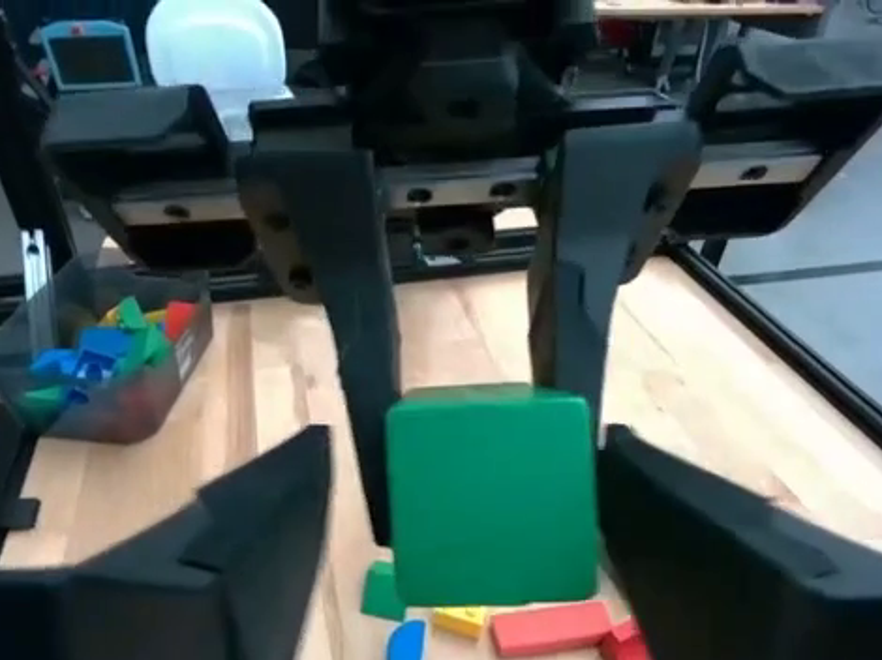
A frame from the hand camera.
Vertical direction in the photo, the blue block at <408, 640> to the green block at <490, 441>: up.
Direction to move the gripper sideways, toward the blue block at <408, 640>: left.
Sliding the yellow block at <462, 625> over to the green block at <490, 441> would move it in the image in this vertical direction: up.
